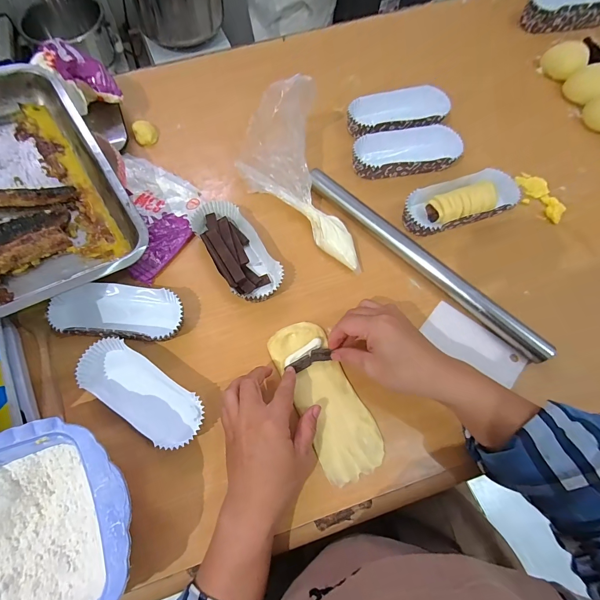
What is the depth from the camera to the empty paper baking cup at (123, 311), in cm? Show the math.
Edges: (47, 305), (183, 317)
Physical size across the line of sight ≈ 15.9 cm
Apparent size = √((183 - 47)² + (317 - 305)²) = 137 px
Focal length ≈ 320 px
Distance from the camera = focal length × physical size / apparent size = 320 × 15.9 / 137 = 37.1 cm
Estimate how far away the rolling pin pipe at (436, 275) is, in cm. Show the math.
Edges: (309, 175), (551, 358)
Physical size across the line of sight ≈ 37.3 cm
Apparent size = √((551 - 309)² + (358 - 175)²) = 303 px
Distance from the camera = focal length × physical size / apparent size = 320 × 37.3 / 303 = 39.4 cm
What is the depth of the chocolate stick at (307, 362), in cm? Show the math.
Edges: (288, 366), (331, 350)
Physical size across the line of sight ≈ 5.1 cm
Apparent size = √((331 - 288)² + (366 - 350)²) = 46 px
Distance from the camera = focal length × physical size / apparent size = 320 × 5.1 / 46 = 35.5 cm
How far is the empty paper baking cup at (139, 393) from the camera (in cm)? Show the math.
Edges: (85, 351), (195, 436)
Physical size across the line of sight ≈ 15.0 cm
Apparent size = √((195 - 85)² + (436 - 351)²) = 139 px
Distance from the camera = focal length × physical size / apparent size = 320 × 15.0 / 139 = 34.5 cm
